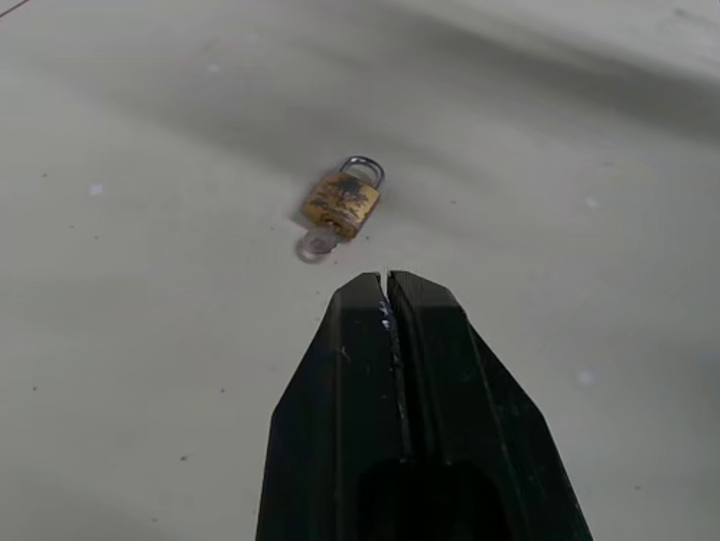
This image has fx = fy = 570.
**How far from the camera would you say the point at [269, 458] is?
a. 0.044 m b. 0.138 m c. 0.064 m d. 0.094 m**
c

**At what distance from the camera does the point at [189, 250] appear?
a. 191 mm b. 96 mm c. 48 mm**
a

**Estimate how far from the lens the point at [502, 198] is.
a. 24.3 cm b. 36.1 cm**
a

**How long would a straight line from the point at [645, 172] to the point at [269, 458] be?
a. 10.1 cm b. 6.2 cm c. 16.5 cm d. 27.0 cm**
d

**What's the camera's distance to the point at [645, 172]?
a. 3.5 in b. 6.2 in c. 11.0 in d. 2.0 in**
c

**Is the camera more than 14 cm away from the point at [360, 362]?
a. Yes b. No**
b

